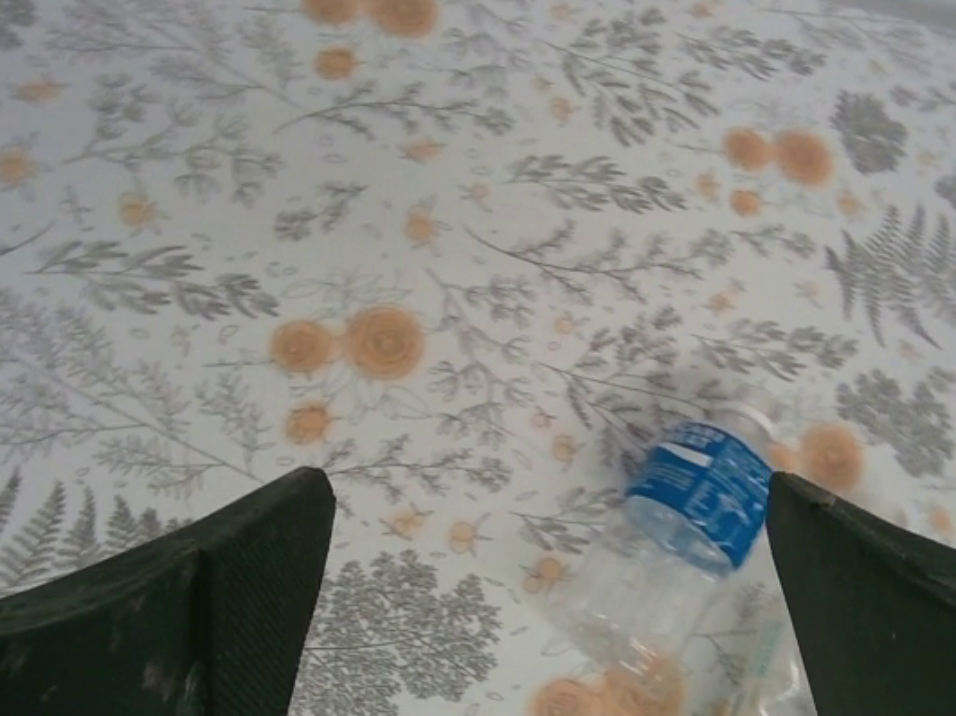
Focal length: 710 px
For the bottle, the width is 6.1 cm.
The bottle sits 36.5 cm from the camera.
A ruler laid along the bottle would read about 17.6 cm.
